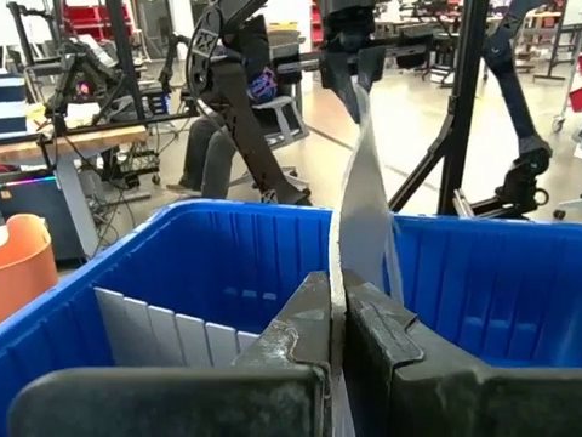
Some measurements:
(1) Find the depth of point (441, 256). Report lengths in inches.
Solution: Its depth is about 15.1 in.
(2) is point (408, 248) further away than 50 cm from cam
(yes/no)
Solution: No
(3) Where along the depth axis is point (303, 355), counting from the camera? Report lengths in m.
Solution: 0.062 m.
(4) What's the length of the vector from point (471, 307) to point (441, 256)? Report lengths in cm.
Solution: roughly 6.4 cm
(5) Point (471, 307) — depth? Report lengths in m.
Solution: Around 0.393 m.
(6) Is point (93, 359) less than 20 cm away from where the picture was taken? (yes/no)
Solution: No
